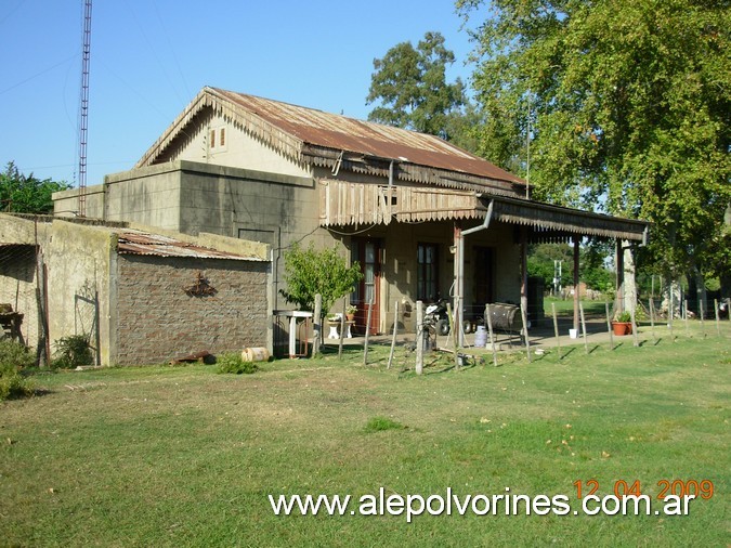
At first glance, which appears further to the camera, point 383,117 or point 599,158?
point 383,117

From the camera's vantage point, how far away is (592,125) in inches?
1038

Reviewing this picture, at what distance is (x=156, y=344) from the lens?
13.1 m

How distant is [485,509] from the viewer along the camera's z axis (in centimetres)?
570

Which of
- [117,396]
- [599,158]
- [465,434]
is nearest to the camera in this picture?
[465,434]

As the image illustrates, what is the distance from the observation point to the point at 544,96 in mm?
27938

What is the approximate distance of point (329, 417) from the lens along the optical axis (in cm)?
891

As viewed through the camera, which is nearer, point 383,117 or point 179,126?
point 179,126

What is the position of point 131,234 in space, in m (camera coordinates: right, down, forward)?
(-4.79, -0.81, 15.10)

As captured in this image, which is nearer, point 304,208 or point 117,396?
point 117,396

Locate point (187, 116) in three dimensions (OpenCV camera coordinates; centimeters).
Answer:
(-515, -457, 2139)

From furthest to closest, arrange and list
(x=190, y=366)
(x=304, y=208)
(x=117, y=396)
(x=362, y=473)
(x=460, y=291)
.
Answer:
1. (x=304, y=208)
2. (x=460, y=291)
3. (x=190, y=366)
4. (x=117, y=396)
5. (x=362, y=473)

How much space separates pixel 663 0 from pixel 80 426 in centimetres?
2282

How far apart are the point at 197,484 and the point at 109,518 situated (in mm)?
907

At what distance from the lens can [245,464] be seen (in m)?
6.69

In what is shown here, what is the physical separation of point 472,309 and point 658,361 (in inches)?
324

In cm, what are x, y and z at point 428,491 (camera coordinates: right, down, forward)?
(51, 178, 604)

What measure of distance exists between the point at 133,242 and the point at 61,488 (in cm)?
840

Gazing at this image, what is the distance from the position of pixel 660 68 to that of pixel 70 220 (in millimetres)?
19035

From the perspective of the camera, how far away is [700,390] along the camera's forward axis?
38.8 ft

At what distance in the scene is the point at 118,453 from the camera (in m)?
7.02

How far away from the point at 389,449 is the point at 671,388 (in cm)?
663

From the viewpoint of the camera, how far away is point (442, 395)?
34.8ft
